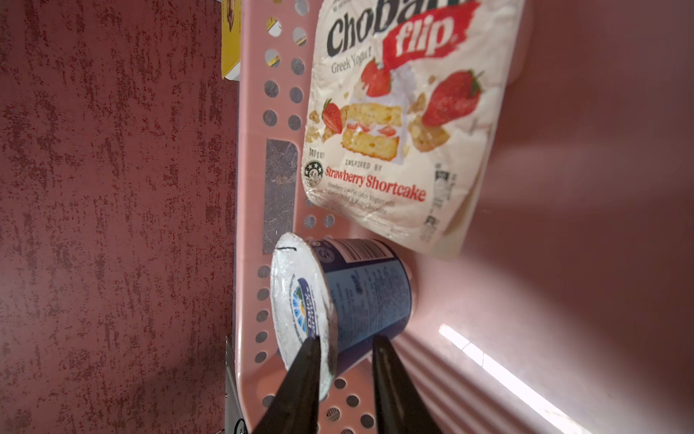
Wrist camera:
In the photo, the rectangular strawberry Chobani yogurt @ (410, 69) is found to the right of the gripper.
To point straight at the rectangular strawberry Chobani yogurt @ (410, 69), the robot's hand shifts in its camera picture up.
Measured along the approach axis, the fingertips are short of the rectangular strawberry Chobani yogurt @ (410, 69) by 3.7 cm.
